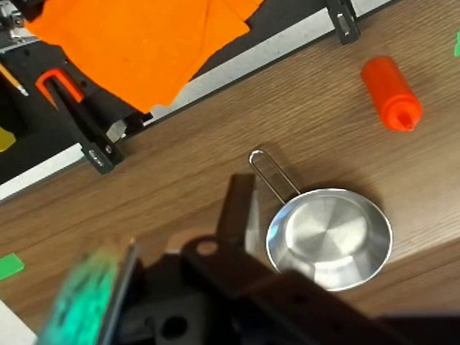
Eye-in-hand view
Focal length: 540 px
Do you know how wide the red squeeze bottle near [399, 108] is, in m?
I'd say 0.032 metres.
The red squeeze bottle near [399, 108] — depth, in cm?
I'd estimate 44.0 centimetres.
